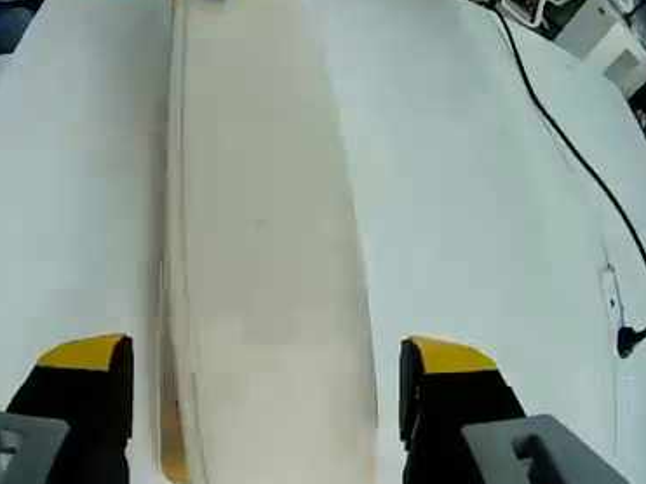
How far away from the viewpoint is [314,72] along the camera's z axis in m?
0.112

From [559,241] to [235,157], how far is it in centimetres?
34.4

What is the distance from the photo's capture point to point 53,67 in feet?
0.621

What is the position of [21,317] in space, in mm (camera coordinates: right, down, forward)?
(-151, 48, 141)

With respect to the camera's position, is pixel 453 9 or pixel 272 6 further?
pixel 453 9

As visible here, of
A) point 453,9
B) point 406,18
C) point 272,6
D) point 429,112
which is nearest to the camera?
point 272,6

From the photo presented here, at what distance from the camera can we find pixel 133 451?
143 mm

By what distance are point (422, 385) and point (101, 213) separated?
0.589 feet

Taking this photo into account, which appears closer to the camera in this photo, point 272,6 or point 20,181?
point 272,6

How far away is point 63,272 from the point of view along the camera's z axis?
0.159m

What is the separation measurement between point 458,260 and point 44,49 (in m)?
0.352

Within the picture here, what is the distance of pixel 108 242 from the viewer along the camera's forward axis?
0.174 m

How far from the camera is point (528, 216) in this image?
30.7cm

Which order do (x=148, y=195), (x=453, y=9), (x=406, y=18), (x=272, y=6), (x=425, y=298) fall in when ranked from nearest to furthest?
(x=272, y=6), (x=148, y=195), (x=425, y=298), (x=406, y=18), (x=453, y=9)

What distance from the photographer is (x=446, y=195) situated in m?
0.274

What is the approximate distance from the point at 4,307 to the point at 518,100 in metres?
0.522

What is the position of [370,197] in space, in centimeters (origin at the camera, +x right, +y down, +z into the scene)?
(3.2, -2.9, 24.6)

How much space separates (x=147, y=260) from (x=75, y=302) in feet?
0.151

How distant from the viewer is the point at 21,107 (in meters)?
0.172

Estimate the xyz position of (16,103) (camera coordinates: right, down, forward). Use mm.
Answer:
(-206, -86, 171)

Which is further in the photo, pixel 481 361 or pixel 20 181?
pixel 20 181

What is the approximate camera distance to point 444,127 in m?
0.305

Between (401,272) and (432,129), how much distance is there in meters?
0.138
